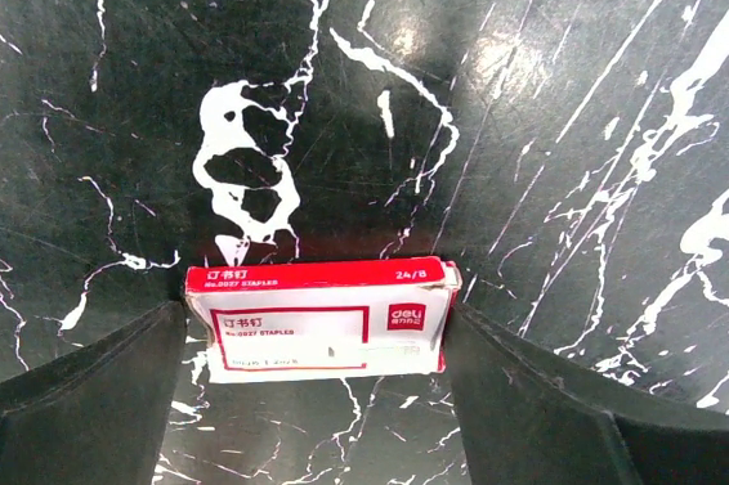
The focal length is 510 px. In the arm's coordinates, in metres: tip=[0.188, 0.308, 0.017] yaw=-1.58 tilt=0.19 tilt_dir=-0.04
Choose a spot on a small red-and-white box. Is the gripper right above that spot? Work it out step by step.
Small red-and-white box: pixel (304, 320)
Where the gripper would land: (312, 315)
Error right in the image ≈ -0.002 m
Error up in the image ≈ 0.007 m
Image right, in the arm's axes = (cos(yaw), sin(yaw)) = (cos(-1.58), sin(-1.58)) = (-0.009, -1.000)
Image up, in the arm's axes = (-sin(yaw), cos(yaw)) = (1.000, -0.009)
Move = error right * image right + error up * image up = -0.002 * (-0.009, -1.000) + 0.007 * (1.000, -0.009) = (0.007, 0.002) m
Goal = tip + move = (0.188, 0.308) + (0.007, 0.002) = (0.195, 0.310) m
Length of the move = sqrt(0.007^2 + 0.002^2) = 0.007 m
Lined up (within 0.02 m)? 0.007 < 0.02, so yes
